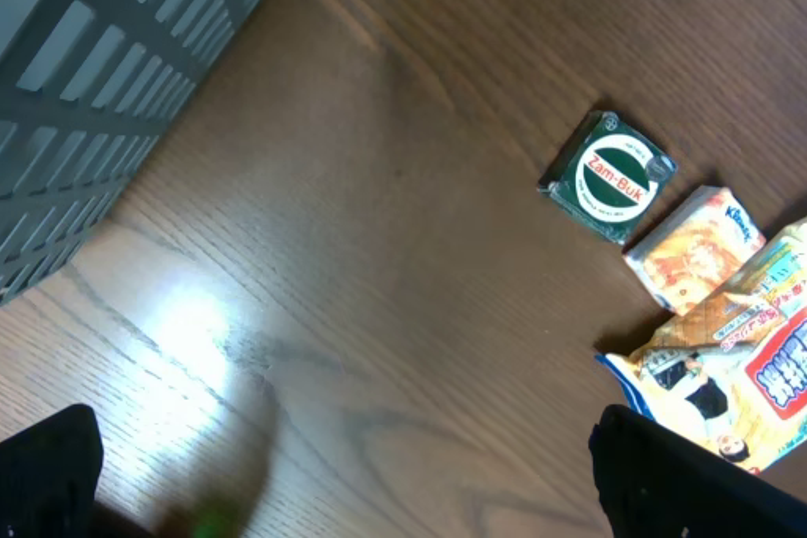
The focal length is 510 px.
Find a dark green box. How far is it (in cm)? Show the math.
Location: (609, 173)
Opposite edges: (576, 219), (638, 134)
Span in the image = √((638 − 576)² + (219 − 134)²) = 105 px
Physical span ≈ 6.6 cm
Depth = focal length × physical span / span in the image = 510 × 6.6 / 105 = 32.1 cm
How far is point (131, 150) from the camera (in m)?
0.259
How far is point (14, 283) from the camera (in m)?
0.239
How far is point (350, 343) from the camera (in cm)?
36.0
